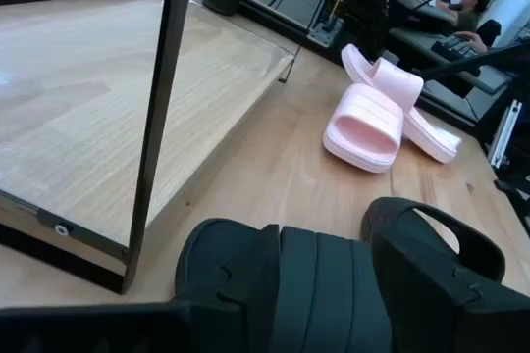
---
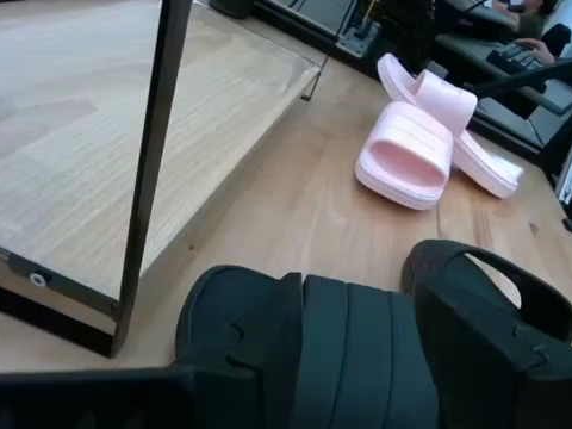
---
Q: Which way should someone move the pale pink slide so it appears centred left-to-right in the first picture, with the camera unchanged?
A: left
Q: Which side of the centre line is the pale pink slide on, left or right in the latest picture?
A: right
